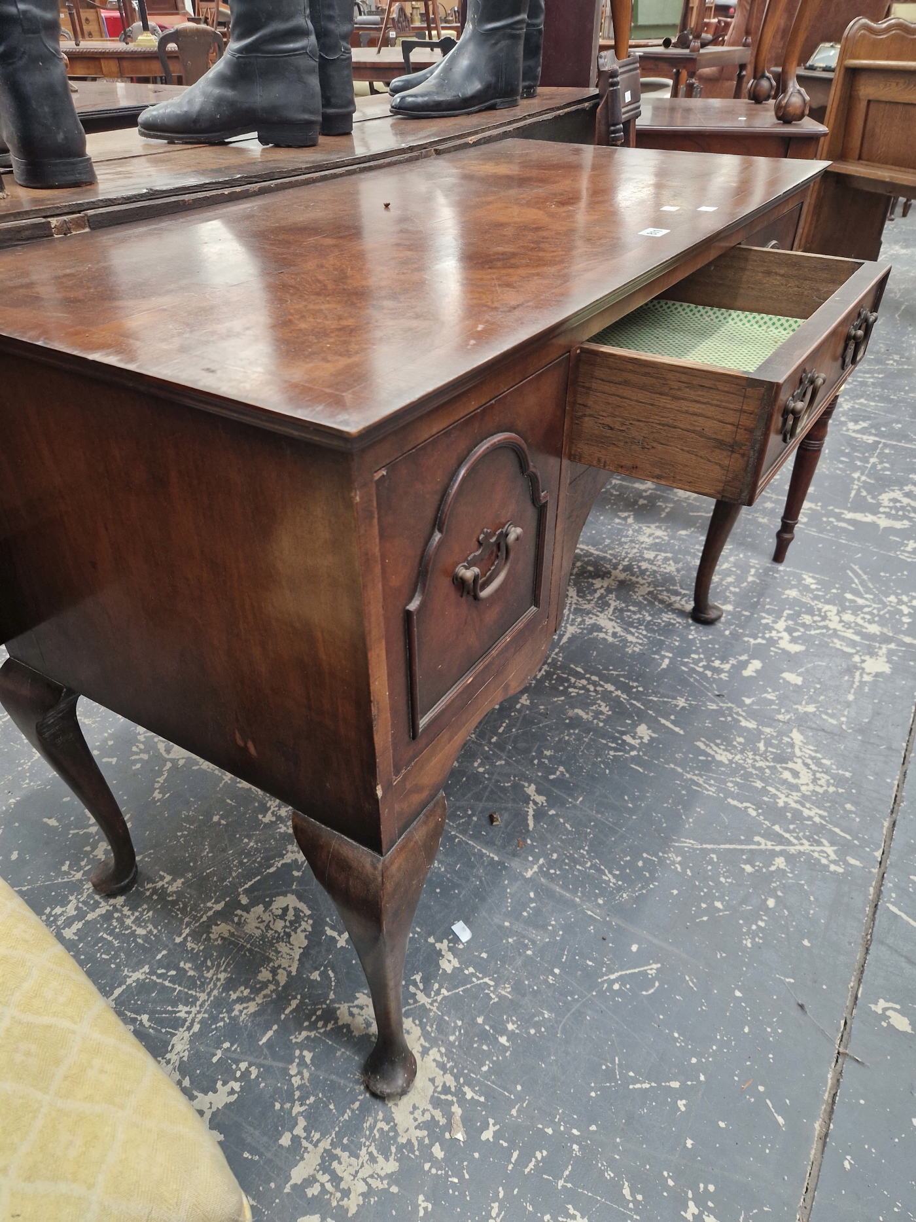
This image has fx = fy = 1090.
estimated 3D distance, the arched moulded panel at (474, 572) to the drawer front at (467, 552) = 0.02 metres
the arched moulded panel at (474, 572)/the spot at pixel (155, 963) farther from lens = the spot at pixel (155, 963)
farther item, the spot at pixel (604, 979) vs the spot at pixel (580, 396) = the spot at pixel (604, 979)
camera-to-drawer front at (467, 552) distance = 1.11 metres
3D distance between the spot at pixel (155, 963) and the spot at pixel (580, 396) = 0.95 metres
